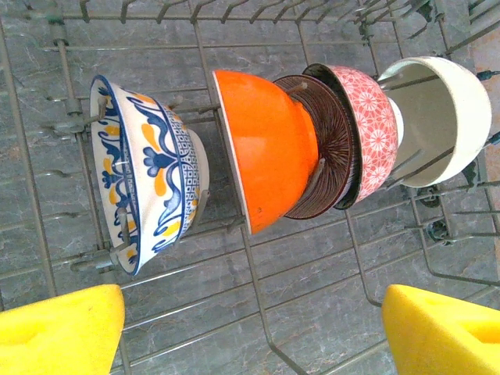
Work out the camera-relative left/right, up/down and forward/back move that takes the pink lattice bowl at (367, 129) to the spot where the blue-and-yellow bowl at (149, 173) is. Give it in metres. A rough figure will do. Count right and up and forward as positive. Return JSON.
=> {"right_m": -0.12, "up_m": -0.03, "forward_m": -0.04}
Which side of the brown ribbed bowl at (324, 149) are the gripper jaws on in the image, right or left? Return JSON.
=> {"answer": "left"}
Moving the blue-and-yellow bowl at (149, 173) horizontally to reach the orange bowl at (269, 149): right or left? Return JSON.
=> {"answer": "right"}
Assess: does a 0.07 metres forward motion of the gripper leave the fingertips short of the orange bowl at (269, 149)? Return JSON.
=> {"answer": true}
